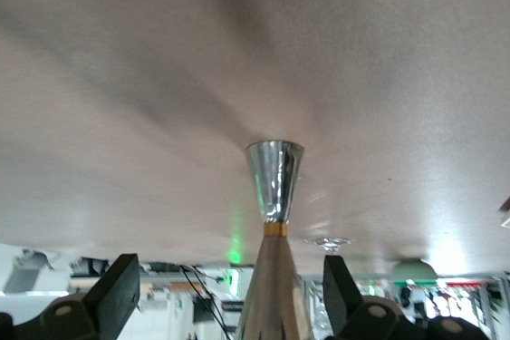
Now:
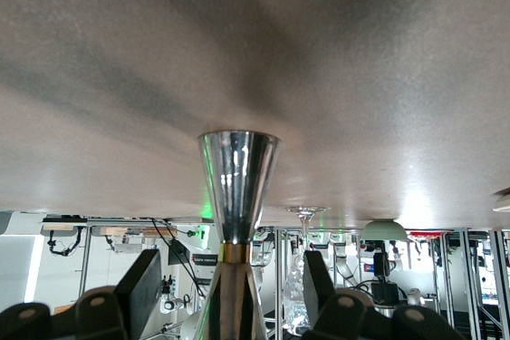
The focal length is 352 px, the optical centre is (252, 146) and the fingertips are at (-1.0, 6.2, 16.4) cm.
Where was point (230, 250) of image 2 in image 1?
[271, 231]
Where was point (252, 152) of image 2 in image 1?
[284, 156]
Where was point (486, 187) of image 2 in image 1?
[496, 193]
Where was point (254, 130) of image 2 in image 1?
[284, 139]
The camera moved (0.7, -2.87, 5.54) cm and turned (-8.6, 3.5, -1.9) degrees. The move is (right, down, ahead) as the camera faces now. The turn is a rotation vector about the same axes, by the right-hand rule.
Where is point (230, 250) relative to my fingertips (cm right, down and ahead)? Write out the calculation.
Match in image 1: (271, 231)
Lens distortion: small
Corrected for the turn = (271, 231) rotated by (8.6, -3.5, 1.9) degrees = (247, 177)
Parallax in y = 177 - 250 = -73 px
Pixels from centre = 177 - 146 = 31 px
Depth = (focal length * move down - pixels from centre * move ahead) / parallax = (352 * (-2.87) - 31 * 5.54) / (-73) = (-1010.24 - 171.74) / (-73) = -1181.98 / (-73) = 16.2 cm
Right of the camera = (x - centre x) * depth / focal length = (230 - 252) * 16.2 / 352 = -1.0 cm
Down from the camera = (y - centre y) * depth / focal length = (250 - 146) * 16.2 / 352 = 4.8 cm
Offset = (right, down, depth) - fingertips = (-1.0, 4.8, 16.2) - (-1.0, 6.2, 16.4) = (0.0, -1.4, -0.2) cm
Between the fingers? maybe
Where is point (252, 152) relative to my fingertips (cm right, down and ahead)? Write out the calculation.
Match in image 1: (284, 156)
Lens distortion: small
Corrected for the turn = (284, 156) rotated by (8.6, -3.5, 1.9) degrees = (263, 104)
Parallax in y = 104 - 152 = -48 px
Pixels from centre = 104 - 146 = -42 px
Depth = (focal length * move down - pixels from centre * move ahead) / parallax = (352 * (-2.87) - (-42) * 5.54) / (-48) = (-1010.24 - (-232.68)) / (-48) = -777.56 / (-48) = 16.2 cm
Right of the camera = (x - centre x) * depth / focal length = (252 - 252) * 16.2 / 352 = 0.0 cm
Down from the camera = (y - centre y) * depth / focal length = (152 - 146) * 16.2 / 352 = 0.3 cm
Offset = (right, down, depth) - fingertips = (0.0, 0.3, 16.2) - (-1.0, 6.2, 16.4) = (1.0, -5.9, -0.2) cm
Between the fingers? no
